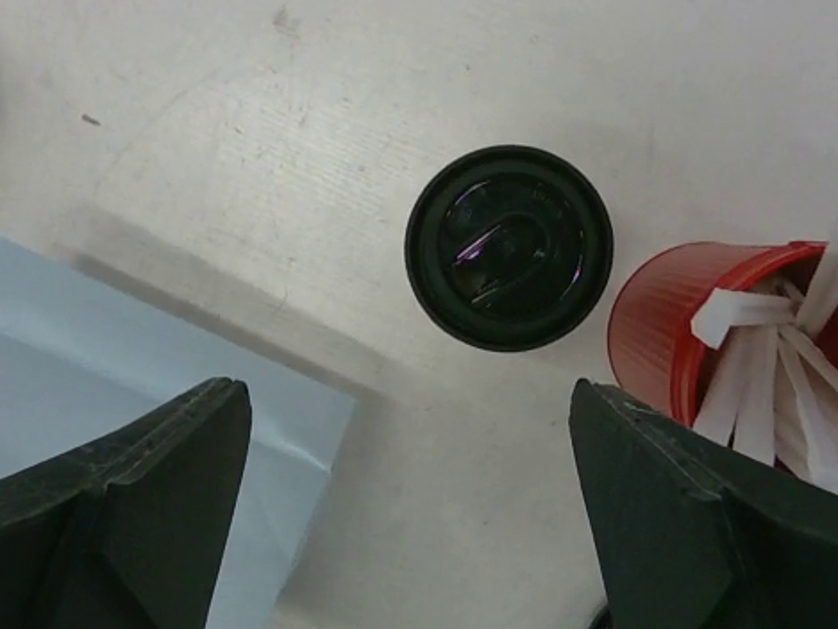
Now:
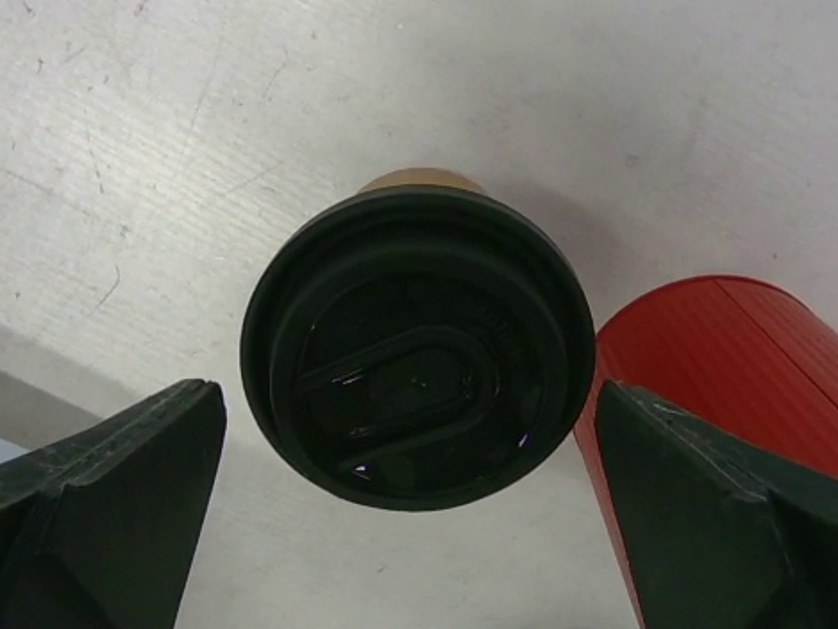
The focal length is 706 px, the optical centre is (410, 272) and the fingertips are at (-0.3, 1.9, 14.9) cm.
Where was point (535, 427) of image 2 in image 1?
[572, 285]
